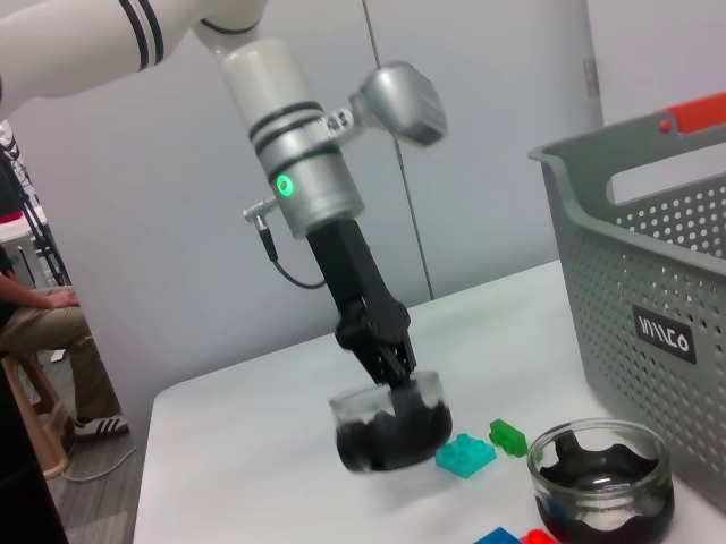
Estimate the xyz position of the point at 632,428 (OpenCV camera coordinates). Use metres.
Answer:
(0.159, 0.094, 0.421)

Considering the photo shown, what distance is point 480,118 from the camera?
0.853 meters

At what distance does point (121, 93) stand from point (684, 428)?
64.7 centimetres

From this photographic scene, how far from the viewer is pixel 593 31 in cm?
82.1

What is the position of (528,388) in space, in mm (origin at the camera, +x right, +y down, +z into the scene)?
(135, 97, 587)

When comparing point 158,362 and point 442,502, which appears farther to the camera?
point 158,362

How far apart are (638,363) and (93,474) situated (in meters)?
2.404

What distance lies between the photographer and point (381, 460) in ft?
1.431

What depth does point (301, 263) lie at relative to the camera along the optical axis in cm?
85.3

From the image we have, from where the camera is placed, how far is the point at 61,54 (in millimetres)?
408

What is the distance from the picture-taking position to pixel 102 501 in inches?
88.23

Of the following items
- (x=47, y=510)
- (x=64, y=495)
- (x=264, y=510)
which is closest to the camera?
(x=264, y=510)

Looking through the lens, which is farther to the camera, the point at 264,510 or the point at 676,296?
the point at 264,510

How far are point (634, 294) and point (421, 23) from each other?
513 mm

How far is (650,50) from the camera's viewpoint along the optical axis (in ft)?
2.427

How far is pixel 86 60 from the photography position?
0.417 metres

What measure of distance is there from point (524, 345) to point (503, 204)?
27.2 centimetres

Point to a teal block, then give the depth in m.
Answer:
(465, 455), 0.498 m
